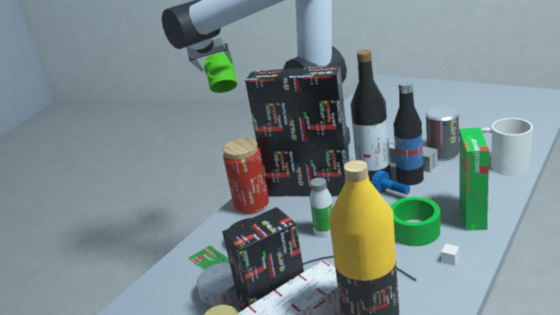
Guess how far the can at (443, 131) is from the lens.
I'd say 1.29m.
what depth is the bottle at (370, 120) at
I'd estimate 1.20m.
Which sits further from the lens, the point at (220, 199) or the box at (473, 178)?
The point at (220, 199) is more distant.
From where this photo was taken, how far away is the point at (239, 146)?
About 1.21m.
